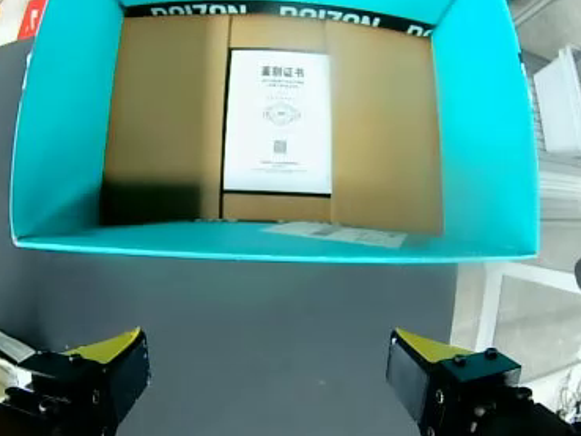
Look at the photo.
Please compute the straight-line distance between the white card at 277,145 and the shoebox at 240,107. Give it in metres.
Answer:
0.059 m
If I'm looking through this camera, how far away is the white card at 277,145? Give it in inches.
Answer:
13.6 in
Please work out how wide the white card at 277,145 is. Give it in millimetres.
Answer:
111 mm
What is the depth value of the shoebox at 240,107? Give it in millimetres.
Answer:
345 mm
